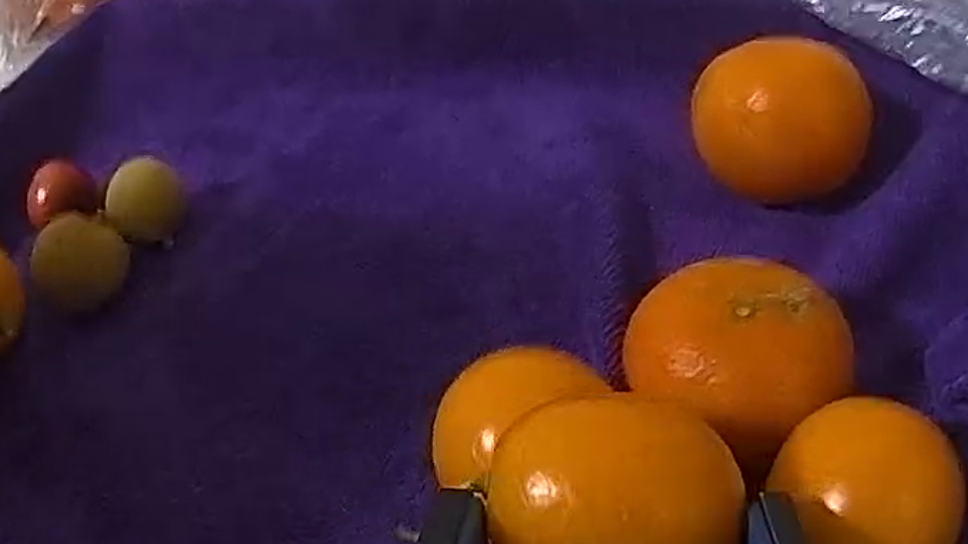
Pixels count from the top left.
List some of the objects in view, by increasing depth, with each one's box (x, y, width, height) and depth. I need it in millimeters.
- small green fruit: [28, 212, 103, 101], 201 mm
- small green fruit: [104, 157, 82, 87], 218 mm
- small red fruit: [26, 159, 75, 72], 227 mm

